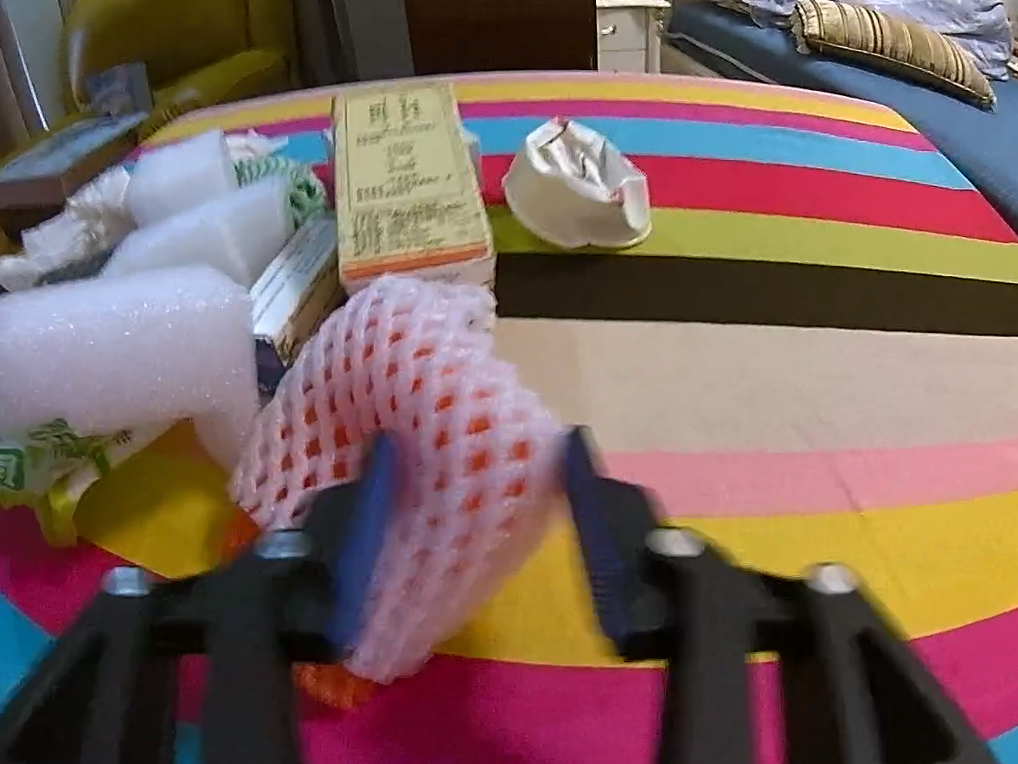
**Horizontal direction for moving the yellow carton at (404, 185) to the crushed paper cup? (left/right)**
right

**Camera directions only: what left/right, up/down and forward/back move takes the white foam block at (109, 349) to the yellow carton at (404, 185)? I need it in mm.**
75 mm right / 56 mm up / 65 mm forward

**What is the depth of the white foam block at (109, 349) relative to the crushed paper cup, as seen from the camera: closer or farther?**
closer

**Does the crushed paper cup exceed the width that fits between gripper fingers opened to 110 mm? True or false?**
false

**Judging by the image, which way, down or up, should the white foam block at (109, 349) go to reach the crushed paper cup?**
up

